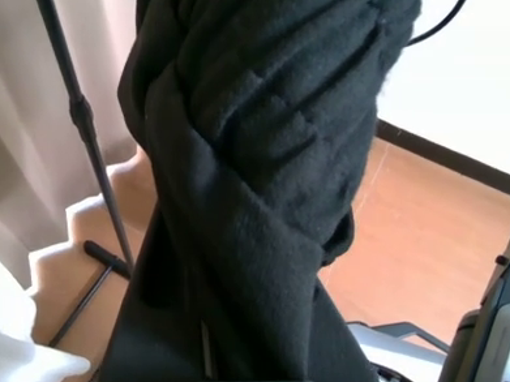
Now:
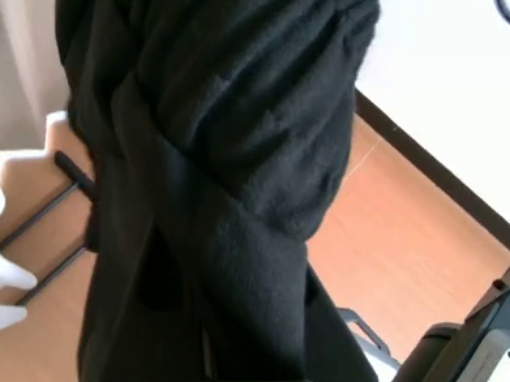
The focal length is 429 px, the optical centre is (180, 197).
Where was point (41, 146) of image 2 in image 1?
[65, 238]
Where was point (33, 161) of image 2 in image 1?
[63, 253]
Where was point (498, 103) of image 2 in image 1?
[487, 82]
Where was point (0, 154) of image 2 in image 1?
[31, 255]
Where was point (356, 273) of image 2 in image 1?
[406, 282]
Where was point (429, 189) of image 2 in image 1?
[455, 180]
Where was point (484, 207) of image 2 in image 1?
out of view
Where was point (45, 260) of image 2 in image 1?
[97, 346]
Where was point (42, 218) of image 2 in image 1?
[84, 306]
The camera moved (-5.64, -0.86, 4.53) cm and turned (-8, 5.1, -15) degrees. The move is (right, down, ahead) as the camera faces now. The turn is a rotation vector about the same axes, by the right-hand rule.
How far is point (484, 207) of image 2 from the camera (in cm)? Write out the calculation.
In image 1: out of view, so can't triangulate
Depth ≈ 145.1 cm
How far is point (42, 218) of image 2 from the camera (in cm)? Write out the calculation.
In image 1: (84, 306)
Lens distortion: small
Without the rotation = (84, 306) rotated by (8, -5.1, 15) degrees = (28, 213)
Shift in x = 28 − 42 = -14 px
Pixels from centre = 28 − 180 = -152 px
Depth = (focal length × move right − pixels from centre × move ahead) ÷ shift = (429 × (-5.64) − (-152) × 4.53) ÷ (-14) = (-2419.56 − (-688.56)) ÷ (-14) = -1731 ÷ (-14) = 123.6 cm
